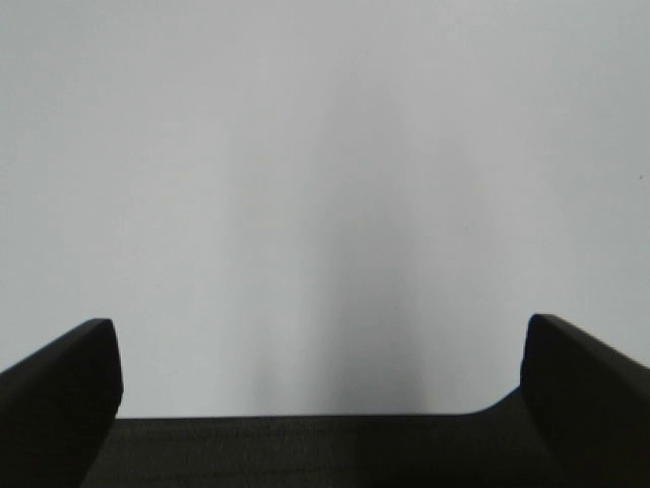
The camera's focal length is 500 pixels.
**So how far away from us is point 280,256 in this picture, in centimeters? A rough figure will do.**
Looks like 29 centimeters.

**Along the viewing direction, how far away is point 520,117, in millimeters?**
Close to 315 millimeters.

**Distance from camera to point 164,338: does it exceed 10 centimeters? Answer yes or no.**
yes

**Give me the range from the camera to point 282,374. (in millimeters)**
Close to 268 millimeters.

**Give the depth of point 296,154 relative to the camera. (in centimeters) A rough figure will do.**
31 centimeters.

